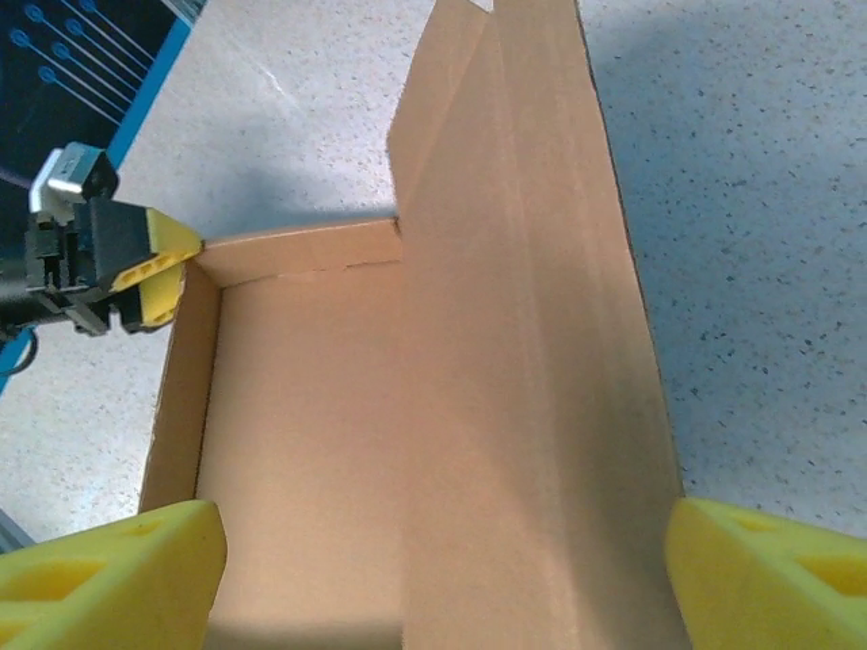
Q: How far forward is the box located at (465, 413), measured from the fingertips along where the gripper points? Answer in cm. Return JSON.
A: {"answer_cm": 10.6}
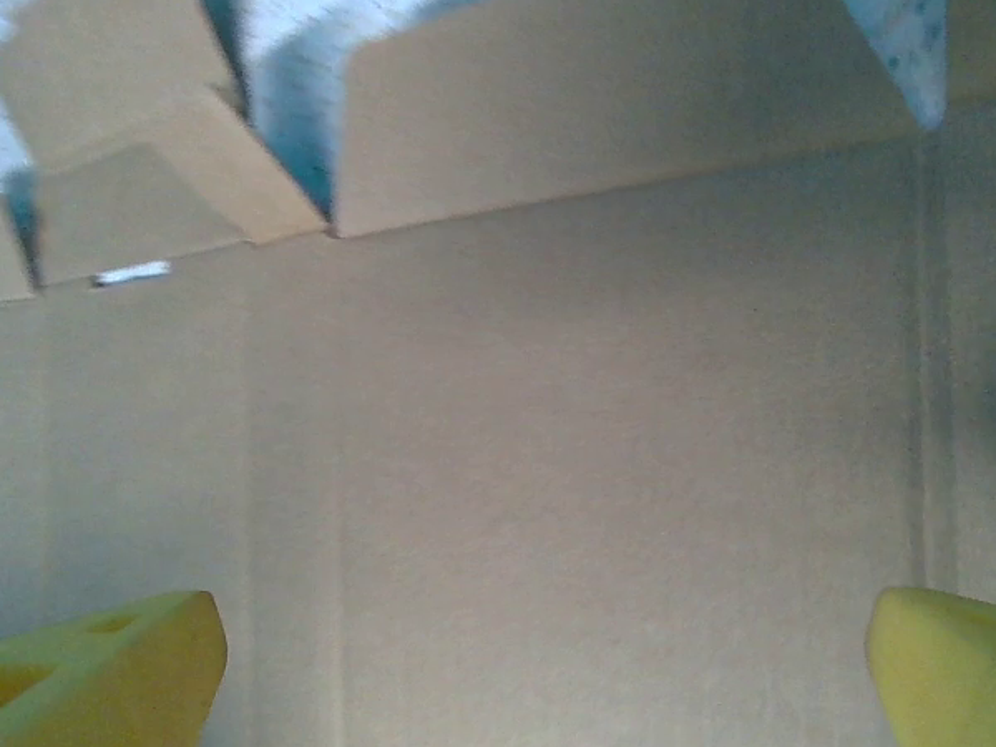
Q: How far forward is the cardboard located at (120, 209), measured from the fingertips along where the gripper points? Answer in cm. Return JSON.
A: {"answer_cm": 21.1}
